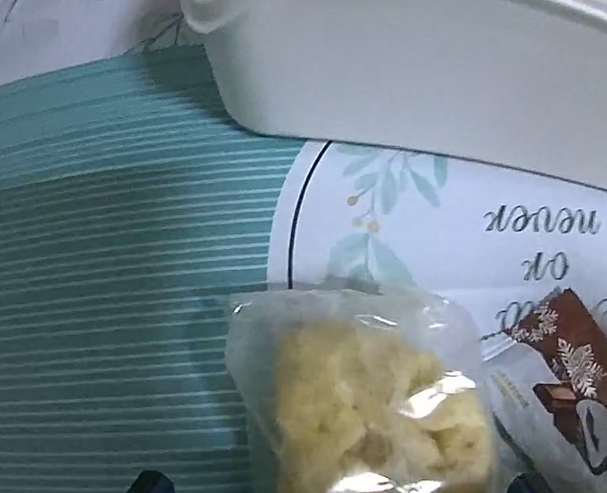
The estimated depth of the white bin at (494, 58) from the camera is 12 cm.
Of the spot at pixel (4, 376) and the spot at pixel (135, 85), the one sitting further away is the spot at pixel (135, 85).
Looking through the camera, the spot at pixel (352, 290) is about 15 cm away.
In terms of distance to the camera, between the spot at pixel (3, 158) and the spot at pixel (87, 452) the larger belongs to the spot at pixel (3, 158).
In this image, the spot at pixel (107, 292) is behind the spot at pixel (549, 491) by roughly 6 cm.
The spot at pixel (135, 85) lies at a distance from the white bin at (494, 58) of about 14 cm.
